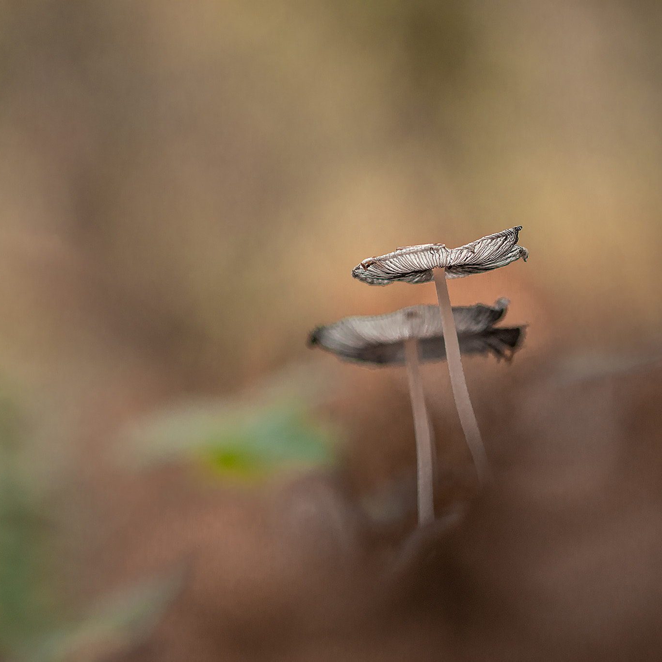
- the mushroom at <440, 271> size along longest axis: 33 mm.
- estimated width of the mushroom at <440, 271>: 23 mm.
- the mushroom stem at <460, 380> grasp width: 2 mm.
